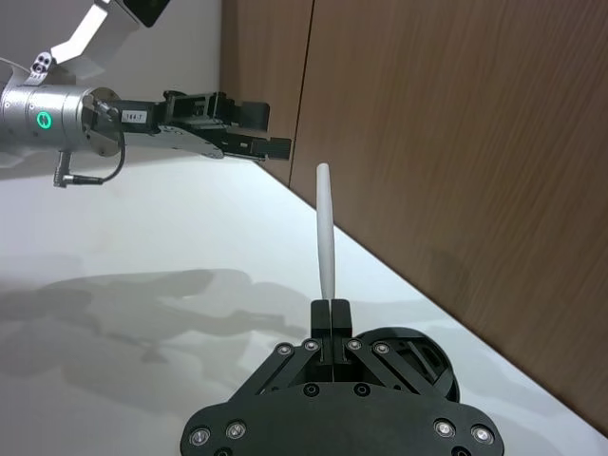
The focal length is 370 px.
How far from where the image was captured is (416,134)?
0.49 metres

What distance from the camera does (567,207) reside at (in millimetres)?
362

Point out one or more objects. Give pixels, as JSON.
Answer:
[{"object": "straw", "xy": [325, 229]}]

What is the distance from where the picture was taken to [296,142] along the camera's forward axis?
724 millimetres

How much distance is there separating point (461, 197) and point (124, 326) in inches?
16.46

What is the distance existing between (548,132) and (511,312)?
204 mm

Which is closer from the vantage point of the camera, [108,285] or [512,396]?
[512,396]

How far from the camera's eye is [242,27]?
2.633 ft

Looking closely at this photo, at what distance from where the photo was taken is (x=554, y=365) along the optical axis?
15.88 inches

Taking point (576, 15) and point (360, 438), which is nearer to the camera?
point (360, 438)

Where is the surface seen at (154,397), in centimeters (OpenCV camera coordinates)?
(-14.1, 15.8, 34.4)

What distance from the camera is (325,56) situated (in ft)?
1.99

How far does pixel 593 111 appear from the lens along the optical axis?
0.33m

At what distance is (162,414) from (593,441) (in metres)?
0.42

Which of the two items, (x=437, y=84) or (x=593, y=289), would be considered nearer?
(x=593, y=289)

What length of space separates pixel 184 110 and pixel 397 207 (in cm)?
35.2

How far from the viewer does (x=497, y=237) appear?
428mm

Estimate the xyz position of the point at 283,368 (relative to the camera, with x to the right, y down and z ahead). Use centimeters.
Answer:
(-0.8, 5.2, 13.8)
